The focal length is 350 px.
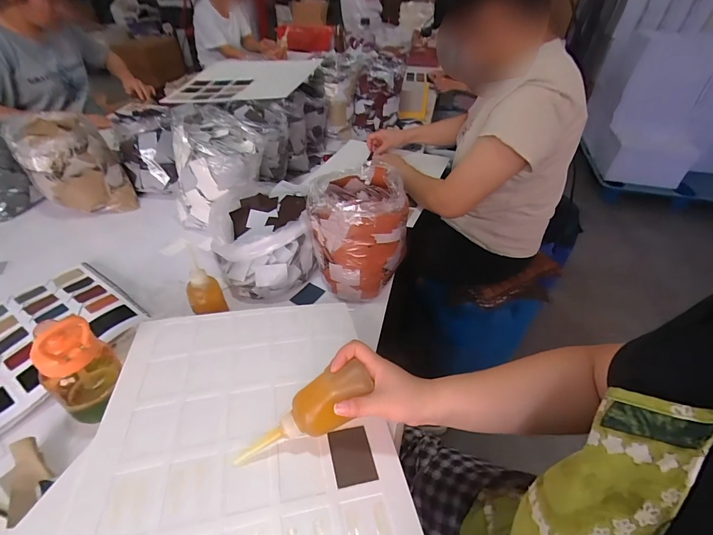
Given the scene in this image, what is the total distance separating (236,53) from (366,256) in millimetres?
2130

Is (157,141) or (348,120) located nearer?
(157,141)

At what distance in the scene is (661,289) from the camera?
1934mm

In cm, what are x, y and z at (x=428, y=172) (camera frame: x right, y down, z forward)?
(24.9, -32.8, 122.6)

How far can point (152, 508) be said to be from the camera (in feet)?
1.205

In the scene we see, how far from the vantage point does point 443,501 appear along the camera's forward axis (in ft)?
1.682

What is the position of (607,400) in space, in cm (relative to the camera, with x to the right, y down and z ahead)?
(17.2, 9.2, 24.4)

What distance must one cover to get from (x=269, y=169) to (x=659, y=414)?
0.970 meters

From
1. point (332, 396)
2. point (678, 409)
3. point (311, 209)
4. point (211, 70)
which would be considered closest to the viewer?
point (678, 409)

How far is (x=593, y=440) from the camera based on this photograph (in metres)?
0.240

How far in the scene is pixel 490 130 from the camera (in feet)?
2.277

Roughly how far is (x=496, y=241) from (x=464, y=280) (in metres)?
0.189

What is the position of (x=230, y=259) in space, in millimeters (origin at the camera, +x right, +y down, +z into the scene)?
(-265, -16, 747)

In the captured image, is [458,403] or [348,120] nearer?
[458,403]

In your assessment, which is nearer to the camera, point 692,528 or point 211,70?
point 692,528

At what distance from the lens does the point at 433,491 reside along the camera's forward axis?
0.542 m

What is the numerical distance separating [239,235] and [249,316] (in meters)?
0.247

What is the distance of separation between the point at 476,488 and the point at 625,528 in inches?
14.04

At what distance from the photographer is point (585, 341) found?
1.884 metres

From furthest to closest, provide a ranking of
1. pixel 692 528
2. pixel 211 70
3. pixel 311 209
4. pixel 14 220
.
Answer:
pixel 211 70 → pixel 14 220 → pixel 311 209 → pixel 692 528

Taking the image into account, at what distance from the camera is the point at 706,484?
183mm

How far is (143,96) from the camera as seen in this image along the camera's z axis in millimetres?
1521

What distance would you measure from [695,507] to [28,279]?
3.587ft
